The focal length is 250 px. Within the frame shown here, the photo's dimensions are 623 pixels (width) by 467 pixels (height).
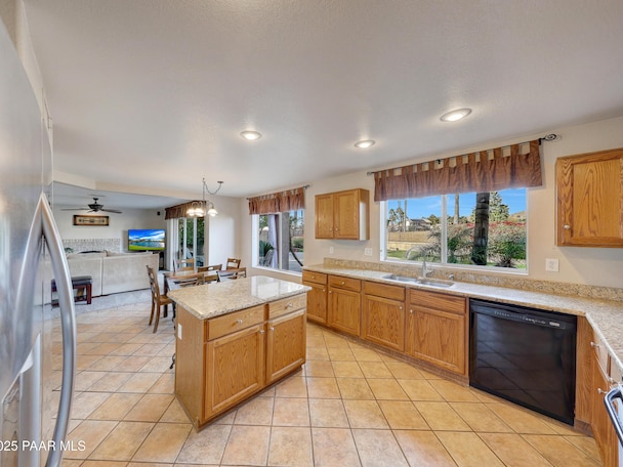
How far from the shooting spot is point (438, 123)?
2183 mm

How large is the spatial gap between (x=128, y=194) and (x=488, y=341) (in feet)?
20.4

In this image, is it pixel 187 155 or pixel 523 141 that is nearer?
pixel 523 141

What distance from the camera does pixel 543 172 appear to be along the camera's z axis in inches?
94.6

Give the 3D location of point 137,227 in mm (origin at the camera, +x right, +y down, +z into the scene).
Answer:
(-6518, -208, 9317)

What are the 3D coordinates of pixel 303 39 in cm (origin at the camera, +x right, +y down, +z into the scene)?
(-4, -96, 125)

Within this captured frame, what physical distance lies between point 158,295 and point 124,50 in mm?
2990

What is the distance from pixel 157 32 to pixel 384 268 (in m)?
3.21

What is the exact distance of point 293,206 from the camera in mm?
4736

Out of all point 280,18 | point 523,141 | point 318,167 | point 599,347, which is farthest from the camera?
point 318,167

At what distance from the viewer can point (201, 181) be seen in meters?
4.46

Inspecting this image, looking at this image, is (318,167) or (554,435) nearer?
(554,435)

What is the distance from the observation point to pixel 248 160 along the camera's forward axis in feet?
10.4

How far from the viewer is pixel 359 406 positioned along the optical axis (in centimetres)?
209

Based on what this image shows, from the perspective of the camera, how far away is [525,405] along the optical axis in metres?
2.07

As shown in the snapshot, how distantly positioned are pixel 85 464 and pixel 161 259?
8784 mm

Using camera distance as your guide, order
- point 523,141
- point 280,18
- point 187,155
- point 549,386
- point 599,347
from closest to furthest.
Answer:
1. point 280,18
2. point 599,347
3. point 549,386
4. point 523,141
5. point 187,155

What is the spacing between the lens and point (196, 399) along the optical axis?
5.88ft

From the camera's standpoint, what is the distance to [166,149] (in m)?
2.76

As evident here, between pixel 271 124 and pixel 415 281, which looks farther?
pixel 415 281

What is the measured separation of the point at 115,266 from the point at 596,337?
6.87 m

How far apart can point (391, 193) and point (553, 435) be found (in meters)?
2.58

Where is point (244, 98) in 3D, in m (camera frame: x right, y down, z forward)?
(-0.47, -0.94, 1.76)
